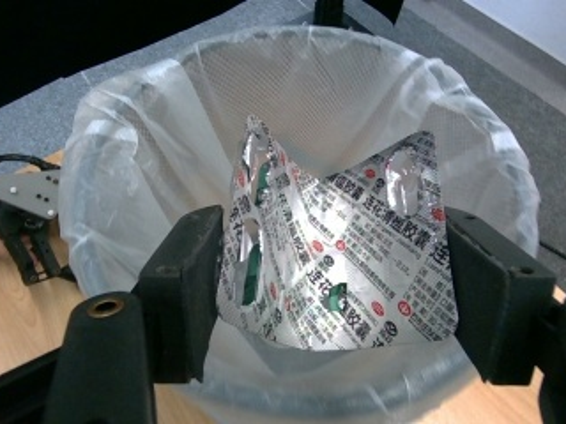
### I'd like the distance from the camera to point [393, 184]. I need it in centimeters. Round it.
About 9cm.

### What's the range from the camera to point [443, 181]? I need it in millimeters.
About 258mm.

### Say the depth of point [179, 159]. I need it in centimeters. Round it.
About 27cm.

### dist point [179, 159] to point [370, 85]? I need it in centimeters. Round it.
About 14cm.

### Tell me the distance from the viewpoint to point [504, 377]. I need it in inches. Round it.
About 3in.

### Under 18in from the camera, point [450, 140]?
Yes.

